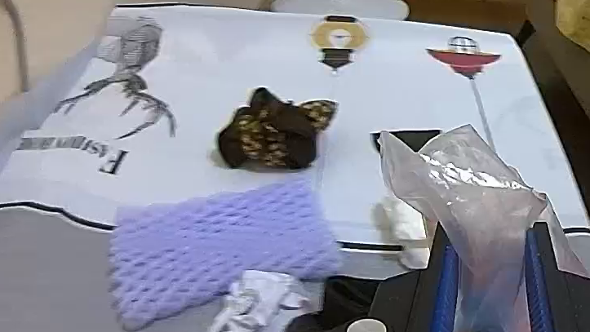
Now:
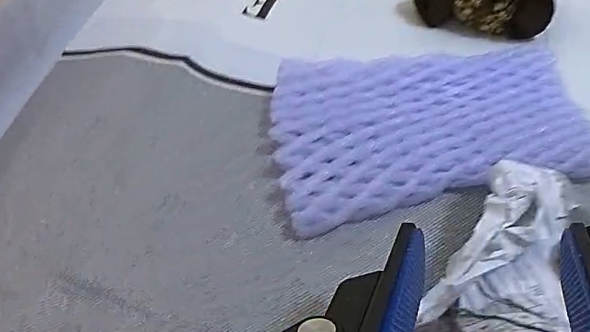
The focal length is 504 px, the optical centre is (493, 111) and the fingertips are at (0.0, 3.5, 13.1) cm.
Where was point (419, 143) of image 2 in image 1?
[199, 262]
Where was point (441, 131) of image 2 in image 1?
[215, 252]
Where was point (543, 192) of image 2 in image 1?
[263, 291]
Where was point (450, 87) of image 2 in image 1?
[228, 218]
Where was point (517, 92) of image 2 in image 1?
[276, 216]
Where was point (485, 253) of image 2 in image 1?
out of view
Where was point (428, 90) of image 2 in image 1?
[213, 221]
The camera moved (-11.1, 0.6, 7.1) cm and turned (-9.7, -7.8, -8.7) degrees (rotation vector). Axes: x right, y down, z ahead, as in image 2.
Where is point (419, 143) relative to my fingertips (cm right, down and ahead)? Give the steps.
Match in image 1: (199, 262)
Lens distortion: too large to triangulate
Depth ~ 20.4 cm
Right of the camera = (x - centre x) * depth / focal length = (419 - 493) * 20.4 / 504 = -3.0 cm
Down from the camera = (y - centre y) * depth / focal length = (143 - 111) * 20.4 / 504 = 1.3 cm
From the fingertips = (right, down, depth) - fingertips = (-3.0, 1.3, 20.4) - (0.0, 3.5, 13.1) = (-3.0, -2.2, 7.3) cm
Between the fingers? no
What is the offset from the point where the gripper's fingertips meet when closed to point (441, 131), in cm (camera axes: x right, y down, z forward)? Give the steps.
Match in image 1: (215, 252)
Lens distortion: too large to triangulate
Depth ~ 21.2 cm
Right of the camera = (x - centre x) * depth / focal length = (441 - 493) * 21.2 / 504 = -2.2 cm
Down from the camera = (y - centre y) * depth / focal length = (131 - 111) * 21.2 / 504 = 0.8 cm
From the fingertips = (right, down, depth) - fingertips = (-2.2, 0.8, 21.2) - (0.0, 3.5, 13.1) = (-2.2, -2.7, 8.1) cm
Between the fingers? no
